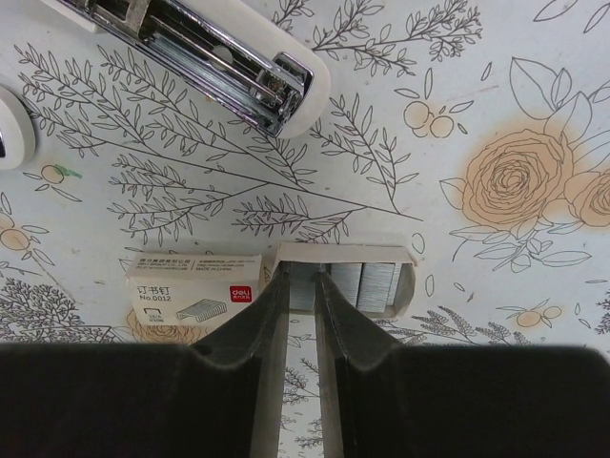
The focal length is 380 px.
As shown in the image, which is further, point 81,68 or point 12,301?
point 12,301

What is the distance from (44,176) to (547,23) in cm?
18.6

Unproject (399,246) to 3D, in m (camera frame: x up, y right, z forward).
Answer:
(-0.006, 0.040, 0.160)

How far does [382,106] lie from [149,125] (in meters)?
0.083

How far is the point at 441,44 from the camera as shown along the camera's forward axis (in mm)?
119

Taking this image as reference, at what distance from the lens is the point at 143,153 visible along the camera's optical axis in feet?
0.460

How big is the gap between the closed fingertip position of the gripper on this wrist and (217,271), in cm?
3.4

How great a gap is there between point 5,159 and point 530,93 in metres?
0.185

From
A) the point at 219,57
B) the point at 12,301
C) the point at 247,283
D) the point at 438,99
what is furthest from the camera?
the point at 12,301

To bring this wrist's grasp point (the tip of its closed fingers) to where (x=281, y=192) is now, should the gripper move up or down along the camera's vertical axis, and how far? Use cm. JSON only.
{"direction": "up", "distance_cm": 3.5}

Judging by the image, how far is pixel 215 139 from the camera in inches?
5.39

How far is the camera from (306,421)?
23.0 cm

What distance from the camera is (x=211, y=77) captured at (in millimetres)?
111

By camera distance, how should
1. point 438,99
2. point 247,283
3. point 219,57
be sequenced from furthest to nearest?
point 247,283, point 438,99, point 219,57

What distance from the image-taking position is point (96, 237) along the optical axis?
0.161m

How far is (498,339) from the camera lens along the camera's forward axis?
7.41 inches

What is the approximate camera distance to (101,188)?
0.487 feet

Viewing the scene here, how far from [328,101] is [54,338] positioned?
0.606ft

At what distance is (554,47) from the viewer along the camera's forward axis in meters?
0.118

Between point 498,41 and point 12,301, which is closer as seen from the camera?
point 498,41

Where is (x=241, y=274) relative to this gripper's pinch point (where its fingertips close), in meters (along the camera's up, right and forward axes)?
(0.003, -0.024, 0.000)

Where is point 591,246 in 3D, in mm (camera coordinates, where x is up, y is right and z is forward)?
(-6, 122, 158)

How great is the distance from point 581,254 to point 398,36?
4.81 inches

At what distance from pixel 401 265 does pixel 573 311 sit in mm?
94

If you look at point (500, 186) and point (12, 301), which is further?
point (12, 301)

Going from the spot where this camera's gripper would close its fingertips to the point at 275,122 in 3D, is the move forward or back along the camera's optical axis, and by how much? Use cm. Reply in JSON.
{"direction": "back", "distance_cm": 2.9}

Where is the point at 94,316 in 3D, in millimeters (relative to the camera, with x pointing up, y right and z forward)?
(-42, -105, 186)
